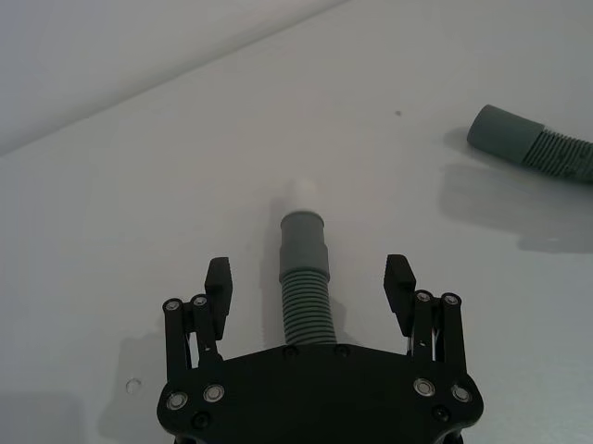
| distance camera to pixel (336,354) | 4.4 inches |
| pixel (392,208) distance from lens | 9.1 inches |
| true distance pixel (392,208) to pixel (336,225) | 1.6 inches |
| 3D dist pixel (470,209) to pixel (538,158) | 2.6 inches |
